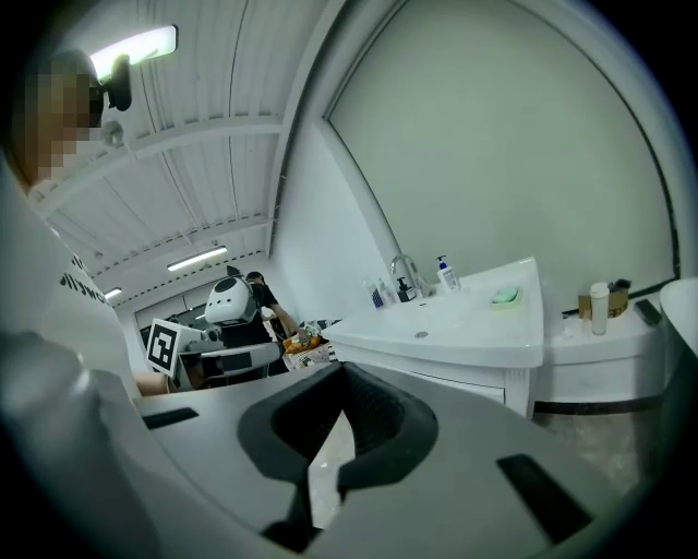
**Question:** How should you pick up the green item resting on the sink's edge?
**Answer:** Grip it gently by its sides and lift it slowly, as it could be slippery.

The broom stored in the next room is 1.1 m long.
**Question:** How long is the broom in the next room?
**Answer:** The broom is 1.1 m long.

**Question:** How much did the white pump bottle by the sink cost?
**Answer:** I can't tell what the pump bottle cost from a photo.

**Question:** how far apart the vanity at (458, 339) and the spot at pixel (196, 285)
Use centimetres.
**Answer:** About 500 centimeters

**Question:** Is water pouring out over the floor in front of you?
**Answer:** No, there's no water pouring over the floor.

